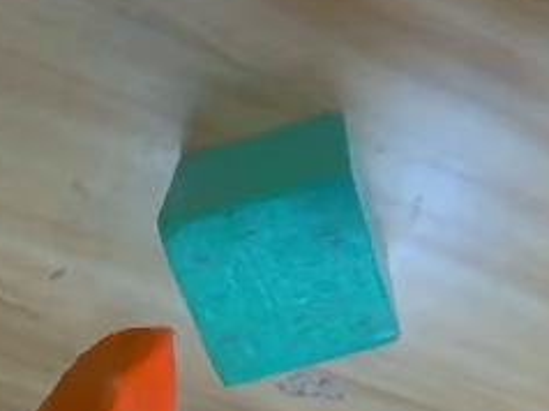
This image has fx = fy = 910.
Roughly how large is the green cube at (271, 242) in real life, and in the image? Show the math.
Actual size ≈ 5.2 cm
Opposite edges: (242, 141), (307, 362)
Apparent size = √((307 − 242)² + (362 − 141)²) = 230 px
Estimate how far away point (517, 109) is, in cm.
21.1
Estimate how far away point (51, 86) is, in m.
0.202
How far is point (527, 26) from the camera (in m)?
0.202
